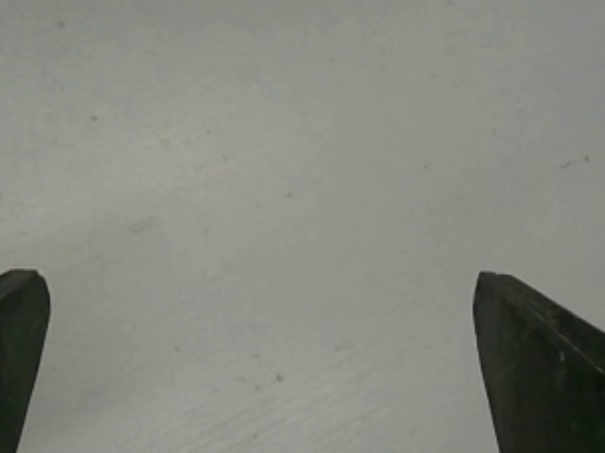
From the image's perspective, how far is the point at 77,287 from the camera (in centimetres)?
28.5

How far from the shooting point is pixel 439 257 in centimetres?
34.1

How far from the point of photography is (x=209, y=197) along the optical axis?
30.7cm

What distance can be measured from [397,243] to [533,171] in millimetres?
81

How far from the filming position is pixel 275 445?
0.304 m

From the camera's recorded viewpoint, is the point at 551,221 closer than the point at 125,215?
No

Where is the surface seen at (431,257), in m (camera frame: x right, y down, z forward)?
(0.055, 0.013, 0.340)

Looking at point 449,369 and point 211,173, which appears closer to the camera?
point 211,173

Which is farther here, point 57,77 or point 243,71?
point 243,71

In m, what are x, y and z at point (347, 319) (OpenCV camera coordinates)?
(0.018, 0.038, 0.322)

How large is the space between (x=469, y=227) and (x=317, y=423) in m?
0.109

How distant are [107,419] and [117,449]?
1.1 centimetres

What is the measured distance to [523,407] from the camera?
0.120m

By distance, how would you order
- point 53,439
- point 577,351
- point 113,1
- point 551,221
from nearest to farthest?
point 577,351
point 53,439
point 113,1
point 551,221

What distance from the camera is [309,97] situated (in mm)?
329

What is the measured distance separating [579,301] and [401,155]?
109 millimetres

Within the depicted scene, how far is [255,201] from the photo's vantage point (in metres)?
0.314

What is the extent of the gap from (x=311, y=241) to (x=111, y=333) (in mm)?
87

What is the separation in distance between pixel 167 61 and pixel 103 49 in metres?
0.025

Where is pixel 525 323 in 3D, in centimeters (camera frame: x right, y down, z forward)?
(3.4, 1.5, 12.0)

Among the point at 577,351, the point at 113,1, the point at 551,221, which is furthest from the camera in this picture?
the point at 551,221

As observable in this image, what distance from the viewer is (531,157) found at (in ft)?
1.203

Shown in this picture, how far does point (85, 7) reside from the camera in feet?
0.982
